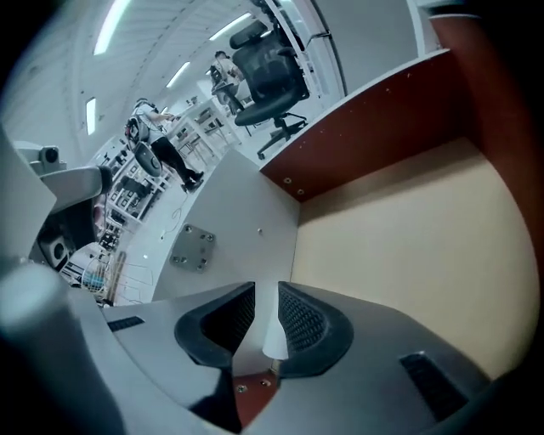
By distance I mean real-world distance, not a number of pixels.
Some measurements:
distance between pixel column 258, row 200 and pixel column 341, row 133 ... 13.0 cm
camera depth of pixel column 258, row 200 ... 17.5 cm
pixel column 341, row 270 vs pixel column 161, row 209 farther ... pixel column 161, row 209
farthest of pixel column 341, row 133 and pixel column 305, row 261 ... pixel column 305, row 261
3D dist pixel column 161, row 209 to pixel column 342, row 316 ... 300.3 cm
